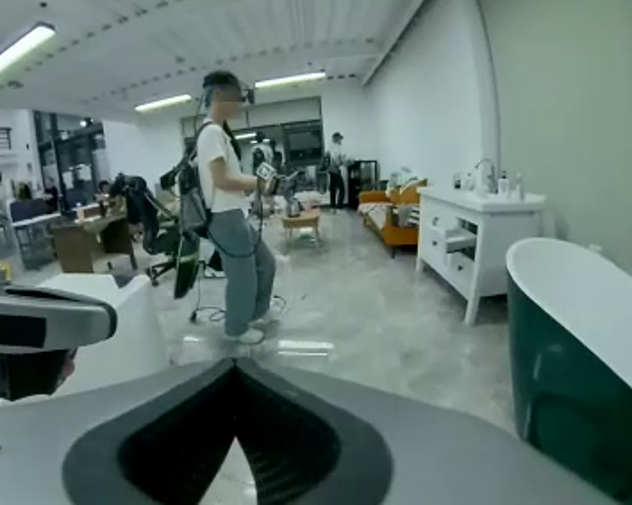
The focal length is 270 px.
- the spot at pixel (409, 90) z-depth: 3.3 metres.
- estimated depth of the spot at pixel (352, 275): 2.6 metres.
- the spot at pixel (156, 332) camera range: 1.2 metres.
- the spot at pixel (195, 93) compared to the spot at pixel (127, 339), nearer: The spot at pixel (127, 339).
- camera range to the spot at pixel (425, 97): 2.9 metres.
- the spot at pixel (434, 198) camera depth: 2.1 metres.
- point-to-point distance the spot at pixel (127, 339)–the spot at pixel (425, 97): 3.6 metres.
